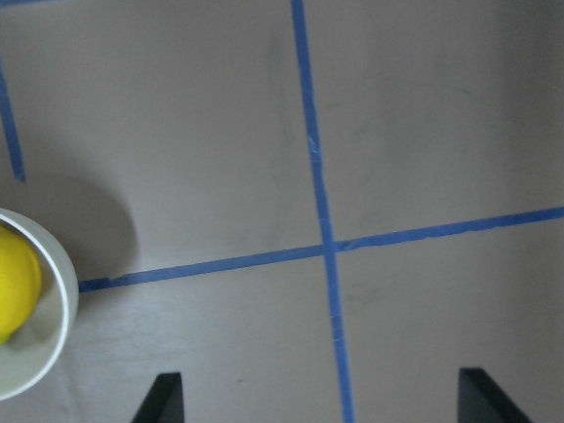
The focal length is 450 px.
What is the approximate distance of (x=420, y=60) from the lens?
37.0 cm

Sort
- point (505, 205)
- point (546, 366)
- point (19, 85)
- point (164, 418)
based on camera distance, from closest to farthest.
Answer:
point (164, 418)
point (19, 85)
point (505, 205)
point (546, 366)

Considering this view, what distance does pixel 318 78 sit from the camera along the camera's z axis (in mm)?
370

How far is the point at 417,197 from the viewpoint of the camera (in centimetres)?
38.8

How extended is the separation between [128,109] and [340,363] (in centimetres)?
28.6

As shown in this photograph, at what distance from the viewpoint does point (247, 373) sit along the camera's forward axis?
1.342 ft

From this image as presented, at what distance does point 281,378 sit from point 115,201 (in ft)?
0.704

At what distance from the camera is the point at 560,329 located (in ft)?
1.348

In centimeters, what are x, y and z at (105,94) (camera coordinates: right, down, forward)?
(-14.2, -9.5, 36.7)

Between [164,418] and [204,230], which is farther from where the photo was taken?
[204,230]

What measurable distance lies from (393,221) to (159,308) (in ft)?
0.713

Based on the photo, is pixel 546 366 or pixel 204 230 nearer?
pixel 204 230

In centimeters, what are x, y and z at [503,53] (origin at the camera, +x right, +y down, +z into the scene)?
(18.1, -13.0, 37.1)

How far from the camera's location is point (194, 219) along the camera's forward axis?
0.385 metres

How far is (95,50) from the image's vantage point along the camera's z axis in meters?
0.361

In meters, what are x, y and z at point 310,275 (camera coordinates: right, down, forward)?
(0.025, 0.056, 0.396)

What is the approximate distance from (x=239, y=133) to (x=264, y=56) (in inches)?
2.54

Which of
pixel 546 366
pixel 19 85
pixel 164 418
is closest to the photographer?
pixel 164 418

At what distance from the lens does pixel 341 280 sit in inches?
15.65

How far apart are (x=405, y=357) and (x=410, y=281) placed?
2.84 inches

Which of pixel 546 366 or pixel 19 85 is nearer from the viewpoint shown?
pixel 19 85

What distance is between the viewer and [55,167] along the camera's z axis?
375 millimetres

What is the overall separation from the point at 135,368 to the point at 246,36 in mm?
302
